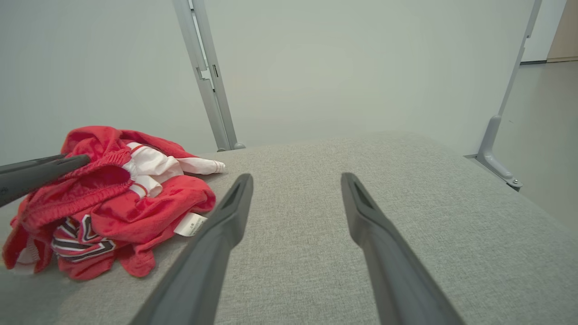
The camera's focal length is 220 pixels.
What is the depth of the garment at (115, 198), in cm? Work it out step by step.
Physical size ~ 17.0 cm
Opposite edges: (96, 275), (133, 131)
Size in the image = sqrt((133 - 96)**2 + (275 - 131)**2) = 149 px
Distance = focal length * physical size / size in the image = 220 * 17.0 / 149 = 25.1 cm
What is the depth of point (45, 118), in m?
0.675
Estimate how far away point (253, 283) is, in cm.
20.4
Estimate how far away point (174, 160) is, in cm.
30.4
